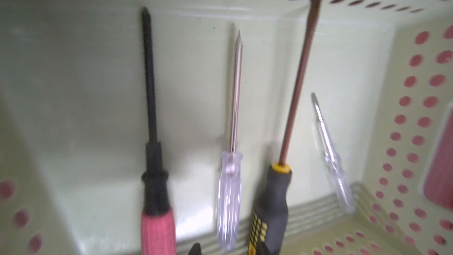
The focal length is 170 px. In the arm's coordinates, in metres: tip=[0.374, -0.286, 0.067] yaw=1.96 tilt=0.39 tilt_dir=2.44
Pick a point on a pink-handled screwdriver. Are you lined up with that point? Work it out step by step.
Pink-handled screwdriver: at (158, 245)
Where the gripper would land: (211, 200)
Error right in the image ≈ -0.041 m
Error up in the image ≈ -0.011 m
Image right, in the arm's axes = (cos(yaw), sin(yaw)) = (cos(1.96), sin(1.96)) = (-0.379, 0.925)
Image up, in the arm's axes = (-sin(yaw), cos(yaw)) = (-0.925, -0.379)
Move = error right · image right + error up · image up = -0.041 · (-0.379, 0.925) + (-0.011) · (-0.925, -0.379) = (0.026, -0.034) m
New position = tip + move = (0.374, -0.286) + (0.026, -0.034) = (0.400, -0.320) m
Distance to move = √(0.026² + (-0.034)²) = 0.043 m
Lined up (within 0.02 m)? 0.043 ≥ 0.02, so no
